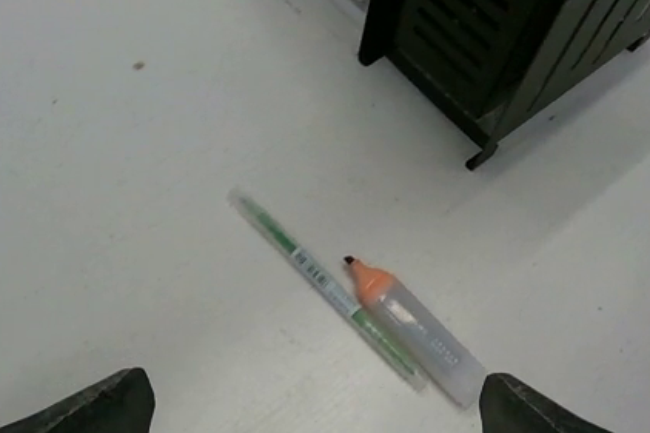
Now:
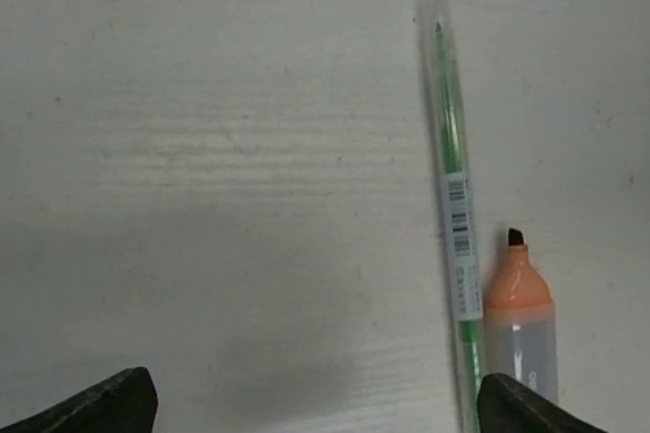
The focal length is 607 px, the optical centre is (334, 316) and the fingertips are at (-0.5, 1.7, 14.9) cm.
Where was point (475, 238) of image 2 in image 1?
[327, 272]
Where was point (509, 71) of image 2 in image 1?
[290, 193]
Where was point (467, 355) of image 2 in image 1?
[367, 330]
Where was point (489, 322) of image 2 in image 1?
[367, 306]
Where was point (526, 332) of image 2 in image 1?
[389, 295]
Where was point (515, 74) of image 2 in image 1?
[294, 192]
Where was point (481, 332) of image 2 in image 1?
[366, 313]
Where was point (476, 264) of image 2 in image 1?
[337, 283]
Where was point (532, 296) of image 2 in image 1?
[377, 278]
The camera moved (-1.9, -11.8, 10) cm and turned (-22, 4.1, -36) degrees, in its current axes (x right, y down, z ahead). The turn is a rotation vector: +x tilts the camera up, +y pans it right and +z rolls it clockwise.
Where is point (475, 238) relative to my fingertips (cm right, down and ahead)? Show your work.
Match in image 1: (327, 272)
Lens distortion: small
Without the rotation = (327, 272) rotated by (22, -4.1, 36) degrees = (390, 25)
Shift in y = 25 - 238 = -213 px
Pixels from centre = 25 - 316 = -291 px
Depth = (focal length · move down - pixels from centre · move ahead) / shift = (607 · (-11.8) - (-291) · 10) / (-213) = (-7162.6 - (-2910)) / (-213) = -4252.6 / (-213) = 20.0 cm
Right of the camera = (x - centre x) · depth / focal length = (475 - 334) · 20.0 / 607 = 4.6 cm
Down from the camera = (y - centre y) · depth / focal length = (238 - 316) · 20.0 / 607 = -2.6 cm
From the fingertips = (right, down, depth) - fingertips = (4.6, -2.6, 20.0) - (-0.5, 1.7, 14.9) = (5.1, -4.3, 5.1) cm
If I closed now, would that point be between the fingertips? no
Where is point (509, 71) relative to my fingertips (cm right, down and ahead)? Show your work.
Match in image 1: (290, 193)
Lens distortion: small
Without the rotation = (290, 193) rotated by (22, -4.1, 36) degrees = (413, -87)
Shift in y = -87 - 71 = -158 px
Pixels from centre = -87 - 316 = -403 px
Depth = (focal length · move down - pixels from centre · move ahead) / shift = (607 · (-11.8) - (-403) · 10) / (-158) = (-7162.6 - (-4030)) / (-158) = -3132.6 / (-158) = 19.8 cm
Right of the camera = (x - centre x) · depth / focal length = (509 - 334) · 19.8 / 607 = 5.7 cm
Down from the camera = (y - centre y) · depth / focal length = (71 - 316) · 19.8 / 607 = -8.0 cm
From the fingertips = (right, down, depth) - fingertips = (5.7, -8.0, 19.8) - (-0.5, 1.7, 14.9) = (6.2, -9.7, 4.9) cm
If I closed now, would that point be between the fingertips? no
